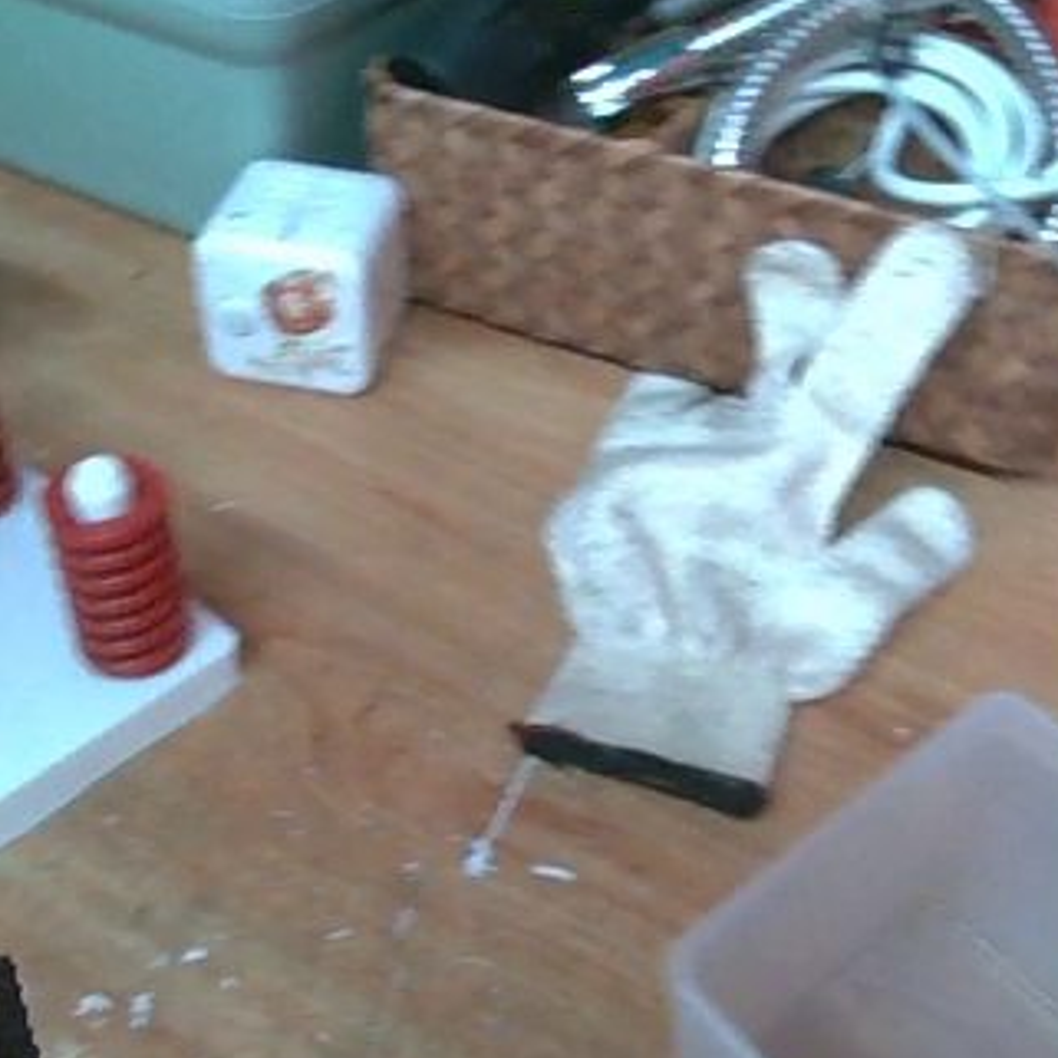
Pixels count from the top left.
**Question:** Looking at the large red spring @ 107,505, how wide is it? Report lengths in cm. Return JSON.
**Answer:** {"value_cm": 2.6}

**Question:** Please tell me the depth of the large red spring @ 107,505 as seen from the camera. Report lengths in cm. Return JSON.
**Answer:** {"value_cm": 29.8}

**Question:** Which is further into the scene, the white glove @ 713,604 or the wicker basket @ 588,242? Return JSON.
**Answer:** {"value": "wicker basket"}

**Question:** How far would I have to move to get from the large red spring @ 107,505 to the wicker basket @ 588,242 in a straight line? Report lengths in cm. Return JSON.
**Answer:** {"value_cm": 20.0}

